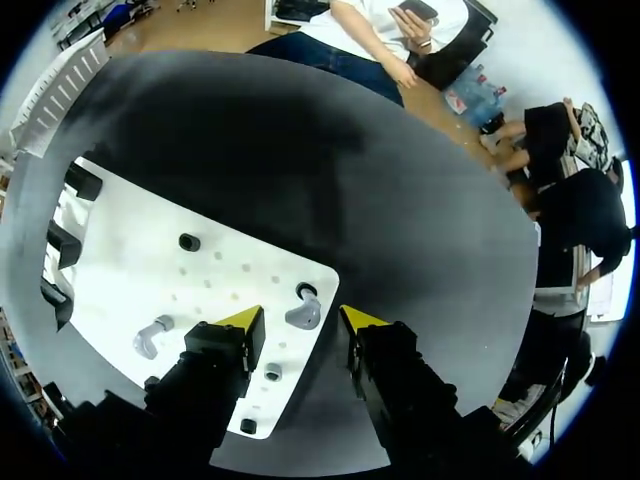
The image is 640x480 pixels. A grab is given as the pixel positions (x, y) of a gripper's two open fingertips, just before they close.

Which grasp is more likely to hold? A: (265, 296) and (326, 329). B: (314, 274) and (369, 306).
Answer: A

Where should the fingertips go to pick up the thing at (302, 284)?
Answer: [[276, 285], [329, 317]]

